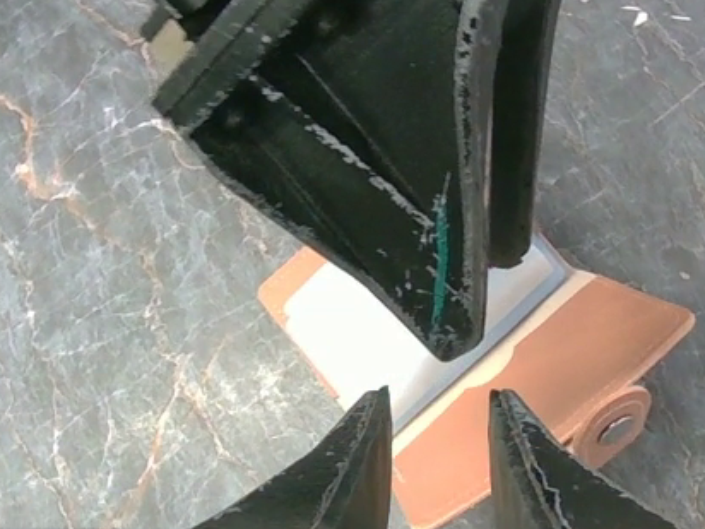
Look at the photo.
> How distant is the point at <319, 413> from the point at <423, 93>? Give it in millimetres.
170 mm.
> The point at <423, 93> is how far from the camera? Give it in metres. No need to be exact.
0.15 m.
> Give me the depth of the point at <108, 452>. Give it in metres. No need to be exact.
0.30 m.
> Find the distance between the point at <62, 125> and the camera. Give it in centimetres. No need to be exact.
37 cm.
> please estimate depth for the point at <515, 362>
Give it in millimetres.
252 mm.
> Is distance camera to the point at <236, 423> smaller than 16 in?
Yes.
